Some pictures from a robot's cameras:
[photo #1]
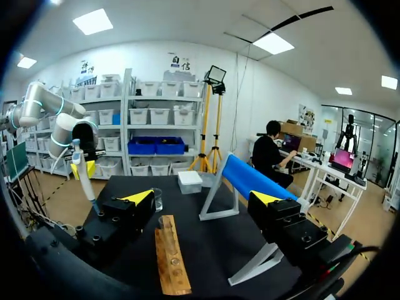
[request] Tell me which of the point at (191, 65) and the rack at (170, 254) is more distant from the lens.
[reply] The point at (191, 65).
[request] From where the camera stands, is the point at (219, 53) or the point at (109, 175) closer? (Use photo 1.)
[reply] The point at (109, 175).
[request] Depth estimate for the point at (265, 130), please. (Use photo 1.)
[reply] Roughly 299 centimeters.
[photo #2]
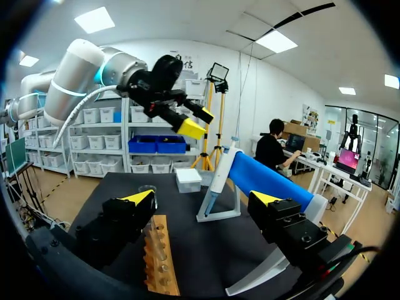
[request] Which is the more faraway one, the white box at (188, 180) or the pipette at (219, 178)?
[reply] The white box.
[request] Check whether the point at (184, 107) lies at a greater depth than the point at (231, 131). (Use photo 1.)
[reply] Nope.
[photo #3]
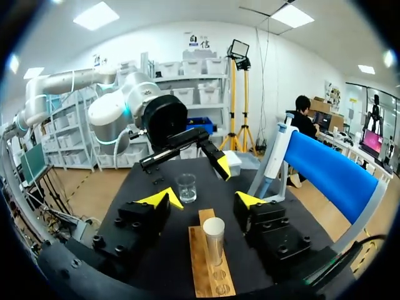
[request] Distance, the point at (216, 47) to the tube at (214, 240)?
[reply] Roughly 256 centimeters.
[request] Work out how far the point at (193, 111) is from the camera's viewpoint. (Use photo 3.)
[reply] Roughly 229 centimeters.
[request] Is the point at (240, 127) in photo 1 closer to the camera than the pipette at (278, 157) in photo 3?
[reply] Nope.
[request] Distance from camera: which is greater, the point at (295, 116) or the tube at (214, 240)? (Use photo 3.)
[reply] The point at (295, 116).
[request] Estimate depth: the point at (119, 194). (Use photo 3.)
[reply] Roughly 44 centimeters.
